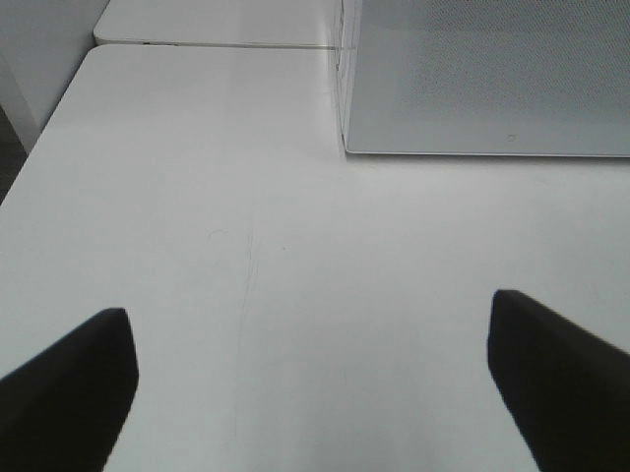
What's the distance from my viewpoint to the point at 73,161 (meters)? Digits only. 0.528
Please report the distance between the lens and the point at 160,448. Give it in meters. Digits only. 0.335
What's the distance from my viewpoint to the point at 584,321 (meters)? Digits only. 0.410
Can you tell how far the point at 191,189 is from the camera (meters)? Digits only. 0.505
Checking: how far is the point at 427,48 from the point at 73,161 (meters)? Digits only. 0.383
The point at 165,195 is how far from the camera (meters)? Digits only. 0.498
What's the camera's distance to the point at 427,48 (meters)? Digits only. 0.435
